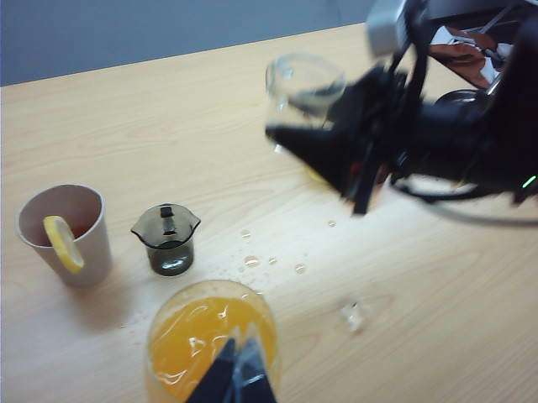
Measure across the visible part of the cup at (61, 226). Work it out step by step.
Real span ~ 10.4 cm
Edges: (56, 185), (69, 285)
Span in the image = sqrt((69 - 56)**2 + (285 - 185)**2) = 101 px
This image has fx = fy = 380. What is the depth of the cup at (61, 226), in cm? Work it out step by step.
Distance from the camera = focal length * real span / span in the image = 380 * 10.4 / 101 = 39.1 cm
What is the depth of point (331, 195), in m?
0.536
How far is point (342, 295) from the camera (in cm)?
43.5
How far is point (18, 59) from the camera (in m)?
1.648
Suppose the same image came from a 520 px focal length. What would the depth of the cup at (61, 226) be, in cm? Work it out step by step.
Distance from the camera = focal length * real span / span in the image = 520 * 10.4 / 101 = 53.5 cm
